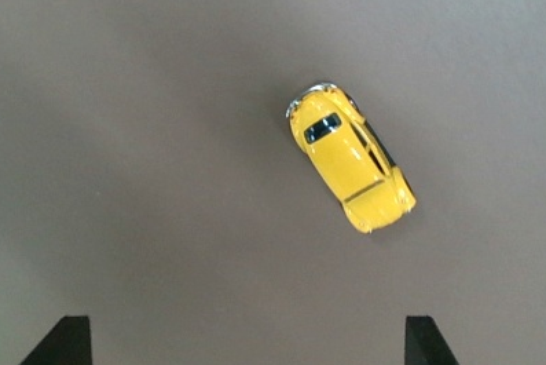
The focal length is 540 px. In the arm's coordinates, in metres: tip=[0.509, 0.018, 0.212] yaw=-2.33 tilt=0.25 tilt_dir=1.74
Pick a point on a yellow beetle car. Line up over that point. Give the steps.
Yellow beetle car: at (348, 154)
Where the gripper would land: (312, 136)
Gap right in the image ≈ 0.024 m
Gap up in the image ≈ -0.011 m
Image right, in the arm's axes = (cos(yaw), sin(yaw)) = (cos(-2.33), sin(-2.33)) = (-0.688, -0.725)
Image up, in the arm's axes = (-sin(yaw), cos(yaw)) = (0.725, -0.688)
Move = gap right * image right + gap up * image up = 0.024 * (-0.688, -0.725) + (-0.011) * (0.725, -0.688) = (-0.024, -0.010) m
Goal = tip + move = (0.509, 0.018) + (-0.024, -0.010) = (0.485, 0.008) m
Distance to move = sqrt((-0.024)^2 + (-0.010)^2) = 0.026 m
Lined up before the move (within 0.02 m)? 0.026 >= 0.02, so no
